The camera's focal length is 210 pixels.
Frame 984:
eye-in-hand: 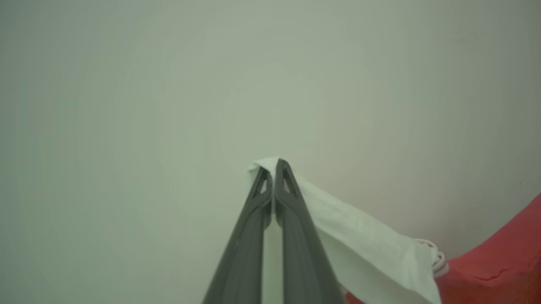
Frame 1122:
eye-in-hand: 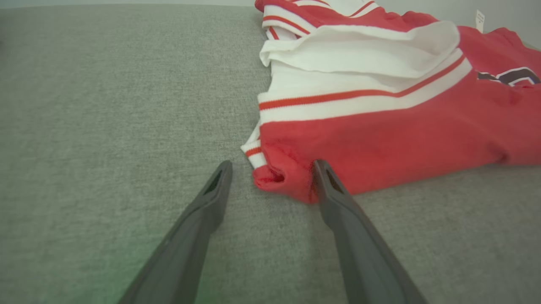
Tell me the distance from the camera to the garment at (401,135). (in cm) 12.0 centimeters
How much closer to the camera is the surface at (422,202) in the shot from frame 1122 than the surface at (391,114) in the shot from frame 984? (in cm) 27.1 centimeters
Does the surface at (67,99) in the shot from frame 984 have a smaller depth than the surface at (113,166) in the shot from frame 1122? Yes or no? no
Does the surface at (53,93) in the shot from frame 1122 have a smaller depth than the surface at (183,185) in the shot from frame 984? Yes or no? yes
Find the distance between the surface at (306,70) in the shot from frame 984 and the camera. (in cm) 29.5 centimeters
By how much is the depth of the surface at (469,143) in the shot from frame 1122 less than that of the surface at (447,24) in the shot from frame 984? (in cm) 20.0 centimeters
